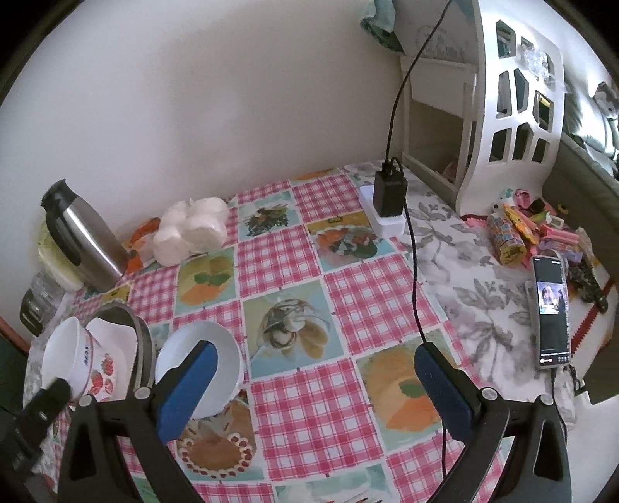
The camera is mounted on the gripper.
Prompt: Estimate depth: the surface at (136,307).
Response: It's roughly 34.9 cm from the lens.

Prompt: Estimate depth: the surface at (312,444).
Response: It's roughly 20.2 cm from the lens.

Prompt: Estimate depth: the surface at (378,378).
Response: It's roughly 23.8 cm from the lens.

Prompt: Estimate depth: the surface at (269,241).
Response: It's roughly 39.8 cm from the lens.

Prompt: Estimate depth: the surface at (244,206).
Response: It's roughly 48.3 cm from the lens.

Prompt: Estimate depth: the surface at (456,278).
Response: It's roughly 30.1 cm from the lens.

